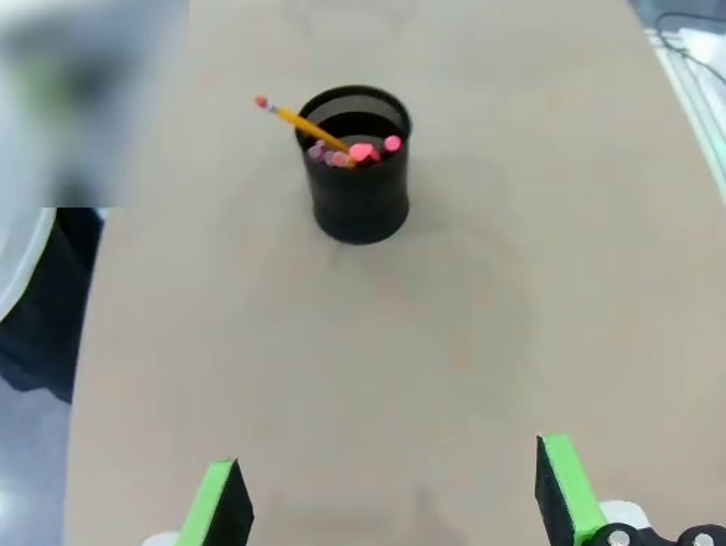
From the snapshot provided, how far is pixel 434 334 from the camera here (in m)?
0.399

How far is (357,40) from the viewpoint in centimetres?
55.8

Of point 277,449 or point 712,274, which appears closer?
point 277,449

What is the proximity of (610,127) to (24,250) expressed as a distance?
66.6cm

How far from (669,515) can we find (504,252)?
24.8 cm

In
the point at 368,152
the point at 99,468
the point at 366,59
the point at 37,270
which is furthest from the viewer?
the point at 37,270

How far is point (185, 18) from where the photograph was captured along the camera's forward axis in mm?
603

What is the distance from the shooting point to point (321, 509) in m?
0.345

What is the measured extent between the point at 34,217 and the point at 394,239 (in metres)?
0.446

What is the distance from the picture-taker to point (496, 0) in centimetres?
58.7

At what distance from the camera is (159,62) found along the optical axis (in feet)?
1.861

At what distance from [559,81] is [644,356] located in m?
0.303

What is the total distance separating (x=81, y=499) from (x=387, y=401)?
0.257m

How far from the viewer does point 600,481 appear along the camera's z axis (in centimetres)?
33.9

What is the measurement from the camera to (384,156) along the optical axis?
360 mm

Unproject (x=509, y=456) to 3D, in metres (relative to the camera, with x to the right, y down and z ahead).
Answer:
(0.104, 0.130, 0.354)

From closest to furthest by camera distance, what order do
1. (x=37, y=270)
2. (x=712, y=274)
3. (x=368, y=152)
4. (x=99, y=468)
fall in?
(x=368, y=152), (x=99, y=468), (x=712, y=274), (x=37, y=270)

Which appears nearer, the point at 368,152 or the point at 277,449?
the point at 368,152

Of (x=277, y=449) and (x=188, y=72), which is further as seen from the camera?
(x=188, y=72)

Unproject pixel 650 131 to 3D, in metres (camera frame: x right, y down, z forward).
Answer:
(0.293, -0.151, 0.483)

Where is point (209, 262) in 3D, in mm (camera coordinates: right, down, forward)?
(-130, -10, 440)

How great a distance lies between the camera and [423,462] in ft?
1.168

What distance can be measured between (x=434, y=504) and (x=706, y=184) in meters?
0.401
